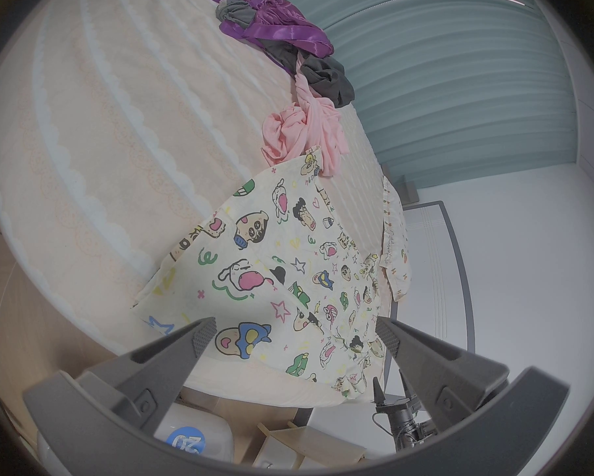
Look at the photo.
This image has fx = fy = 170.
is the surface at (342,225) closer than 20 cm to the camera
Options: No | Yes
No
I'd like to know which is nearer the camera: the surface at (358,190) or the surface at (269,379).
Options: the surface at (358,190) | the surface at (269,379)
the surface at (269,379)
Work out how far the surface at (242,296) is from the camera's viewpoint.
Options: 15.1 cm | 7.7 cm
15.1 cm
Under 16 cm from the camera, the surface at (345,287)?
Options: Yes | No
No
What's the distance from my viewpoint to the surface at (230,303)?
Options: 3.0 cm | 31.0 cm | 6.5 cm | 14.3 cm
14.3 cm
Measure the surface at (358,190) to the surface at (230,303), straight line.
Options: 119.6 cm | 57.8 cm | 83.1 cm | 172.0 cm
57.8 cm
